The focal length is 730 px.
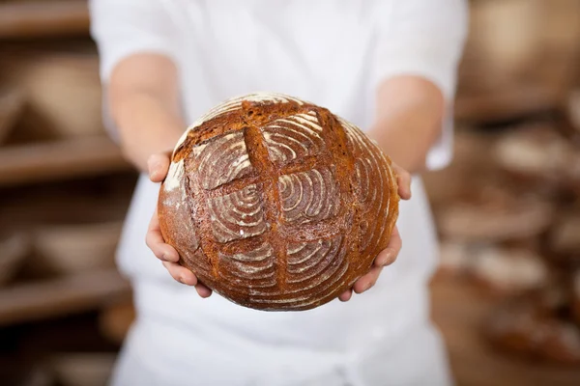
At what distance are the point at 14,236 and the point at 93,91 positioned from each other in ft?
1.95

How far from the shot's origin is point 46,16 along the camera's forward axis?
2393 mm

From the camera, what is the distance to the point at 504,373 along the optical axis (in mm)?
2430

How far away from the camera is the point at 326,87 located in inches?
51.7

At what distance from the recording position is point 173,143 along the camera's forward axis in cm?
106

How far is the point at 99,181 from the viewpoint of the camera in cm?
291

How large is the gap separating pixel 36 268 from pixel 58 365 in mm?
392

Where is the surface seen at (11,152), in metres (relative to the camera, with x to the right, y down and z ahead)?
(-0.94, -0.14, 2.46)

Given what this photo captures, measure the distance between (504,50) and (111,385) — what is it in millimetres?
2047

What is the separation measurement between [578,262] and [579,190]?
11.1 inches

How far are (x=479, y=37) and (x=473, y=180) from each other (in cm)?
58

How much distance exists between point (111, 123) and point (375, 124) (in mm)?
516

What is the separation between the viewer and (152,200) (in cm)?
127

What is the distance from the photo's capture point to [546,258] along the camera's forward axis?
2934mm

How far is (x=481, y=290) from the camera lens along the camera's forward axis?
2.83 m

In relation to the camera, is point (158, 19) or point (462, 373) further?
point (462, 373)

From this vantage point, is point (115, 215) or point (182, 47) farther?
point (115, 215)

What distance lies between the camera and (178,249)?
3.04 feet

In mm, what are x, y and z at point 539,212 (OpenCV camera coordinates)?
(984, 78, 2863)

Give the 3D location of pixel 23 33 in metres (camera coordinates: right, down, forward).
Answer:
(-0.89, -0.53, 2.42)

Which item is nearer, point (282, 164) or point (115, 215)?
point (282, 164)

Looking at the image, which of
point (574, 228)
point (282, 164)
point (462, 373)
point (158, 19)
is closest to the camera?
point (282, 164)

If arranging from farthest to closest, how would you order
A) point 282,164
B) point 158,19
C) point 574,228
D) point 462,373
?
1. point 574,228
2. point 462,373
3. point 158,19
4. point 282,164
